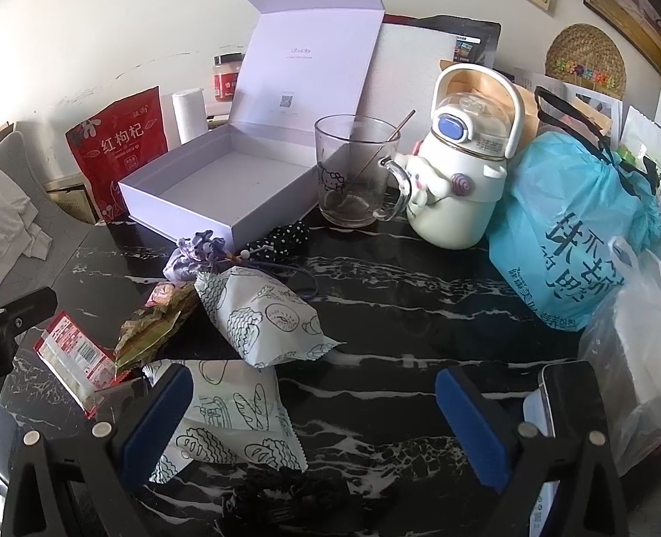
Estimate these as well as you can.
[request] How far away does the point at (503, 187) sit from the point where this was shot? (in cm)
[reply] 25.2 centimetres
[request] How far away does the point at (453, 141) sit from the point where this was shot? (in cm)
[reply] 22.9 centimetres
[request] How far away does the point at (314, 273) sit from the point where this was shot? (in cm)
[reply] 28.0 centimetres
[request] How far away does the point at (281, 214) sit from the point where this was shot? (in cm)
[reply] 29.4 centimetres
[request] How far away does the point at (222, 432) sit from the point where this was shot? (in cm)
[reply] 13.5 centimetres
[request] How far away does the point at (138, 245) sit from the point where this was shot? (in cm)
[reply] 29.8 centimetres
